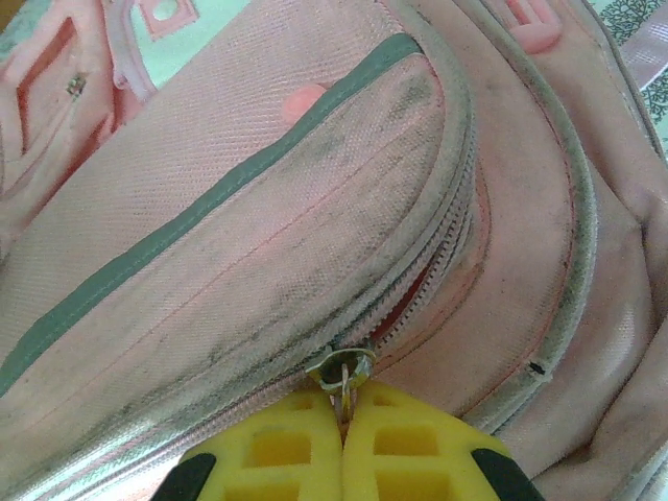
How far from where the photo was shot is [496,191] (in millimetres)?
117

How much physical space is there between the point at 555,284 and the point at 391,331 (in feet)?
0.169

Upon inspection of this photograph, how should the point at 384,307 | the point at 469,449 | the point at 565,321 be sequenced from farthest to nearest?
the point at 565,321 > the point at 384,307 > the point at 469,449

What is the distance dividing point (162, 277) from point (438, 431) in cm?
8.5

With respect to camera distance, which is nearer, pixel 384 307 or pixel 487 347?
pixel 384 307

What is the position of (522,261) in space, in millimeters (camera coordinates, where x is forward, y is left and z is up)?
(111, -51, -3)

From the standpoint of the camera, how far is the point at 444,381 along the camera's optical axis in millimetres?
106

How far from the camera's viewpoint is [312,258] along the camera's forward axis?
3.56 inches

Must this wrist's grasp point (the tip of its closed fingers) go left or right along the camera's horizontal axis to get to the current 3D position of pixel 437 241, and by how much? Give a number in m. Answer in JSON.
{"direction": "right", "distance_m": 0.020}

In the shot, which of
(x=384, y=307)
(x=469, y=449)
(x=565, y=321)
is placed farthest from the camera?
(x=565, y=321)

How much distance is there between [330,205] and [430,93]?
0.035m

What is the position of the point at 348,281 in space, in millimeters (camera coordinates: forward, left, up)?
(83, -2, -6)

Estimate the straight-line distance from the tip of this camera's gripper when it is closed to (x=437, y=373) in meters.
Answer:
0.029

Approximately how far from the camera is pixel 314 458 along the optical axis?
0.062m

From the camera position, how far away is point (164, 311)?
0.109 metres

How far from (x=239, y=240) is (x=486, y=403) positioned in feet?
0.250

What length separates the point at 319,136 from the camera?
106mm

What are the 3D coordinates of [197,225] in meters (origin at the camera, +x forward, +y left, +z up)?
(0.117, 0.040, 0.007)

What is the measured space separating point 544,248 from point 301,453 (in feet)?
0.274

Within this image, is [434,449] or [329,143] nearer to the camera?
[434,449]

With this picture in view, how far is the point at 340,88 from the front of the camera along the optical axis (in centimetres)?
11.2

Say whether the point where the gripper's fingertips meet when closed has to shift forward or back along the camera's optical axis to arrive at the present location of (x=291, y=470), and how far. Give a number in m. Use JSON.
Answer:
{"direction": "back", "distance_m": 0.034}

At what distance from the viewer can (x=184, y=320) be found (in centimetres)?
10.3

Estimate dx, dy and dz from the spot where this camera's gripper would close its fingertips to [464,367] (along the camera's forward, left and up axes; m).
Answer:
(0.014, -0.032, 0.005)

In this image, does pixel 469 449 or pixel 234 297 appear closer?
pixel 469 449

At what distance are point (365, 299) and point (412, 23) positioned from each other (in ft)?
0.249

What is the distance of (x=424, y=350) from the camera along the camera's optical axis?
10.9 centimetres
